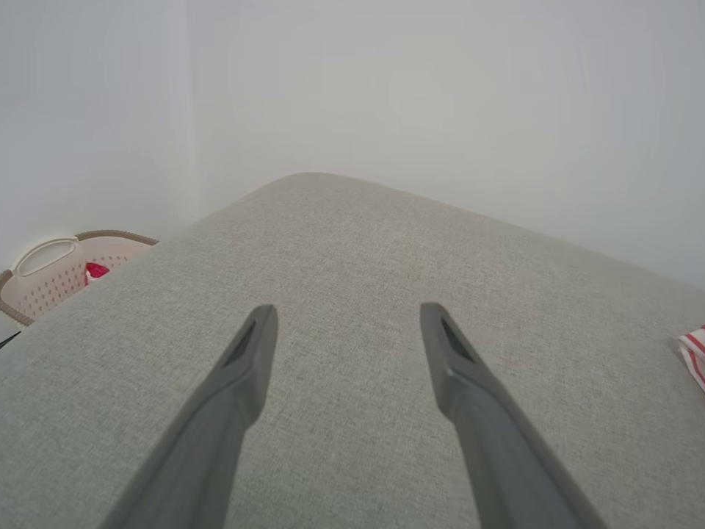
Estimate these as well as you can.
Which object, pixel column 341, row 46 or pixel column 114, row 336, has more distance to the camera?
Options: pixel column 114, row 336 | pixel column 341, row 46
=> pixel column 341, row 46
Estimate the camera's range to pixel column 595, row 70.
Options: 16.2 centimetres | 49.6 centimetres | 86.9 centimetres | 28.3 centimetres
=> 49.6 centimetres
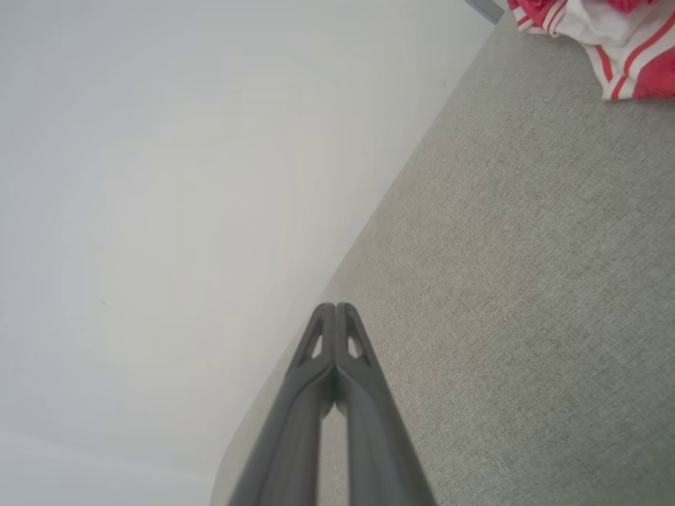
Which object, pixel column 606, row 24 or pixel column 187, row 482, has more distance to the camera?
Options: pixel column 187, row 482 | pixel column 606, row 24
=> pixel column 187, row 482
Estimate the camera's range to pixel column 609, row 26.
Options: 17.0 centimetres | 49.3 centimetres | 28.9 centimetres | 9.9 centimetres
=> 17.0 centimetres
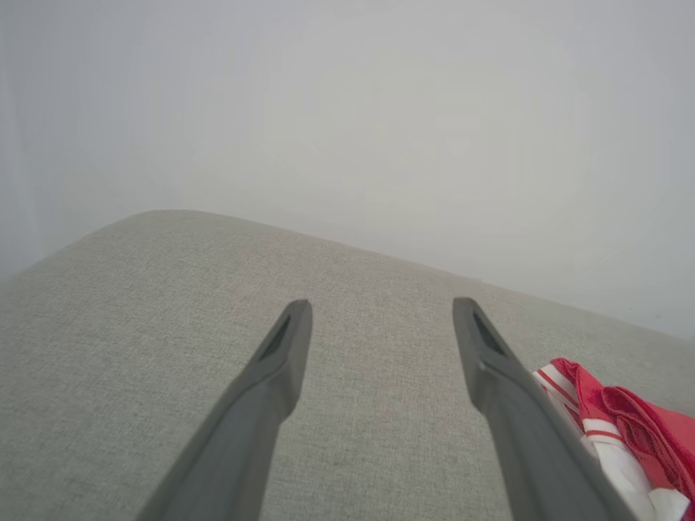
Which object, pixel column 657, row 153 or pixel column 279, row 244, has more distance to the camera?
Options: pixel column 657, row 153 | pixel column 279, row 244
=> pixel column 657, row 153
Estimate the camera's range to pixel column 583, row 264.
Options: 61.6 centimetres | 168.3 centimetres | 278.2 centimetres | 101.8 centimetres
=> 61.6 centimetres
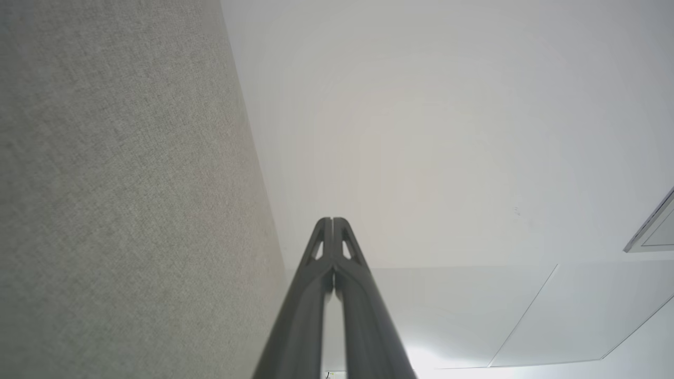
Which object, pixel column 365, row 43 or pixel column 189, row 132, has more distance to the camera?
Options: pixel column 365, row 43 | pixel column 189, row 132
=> pixel column 365, row 43
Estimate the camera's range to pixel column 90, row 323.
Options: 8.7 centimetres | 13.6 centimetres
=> 13.6 centimetres
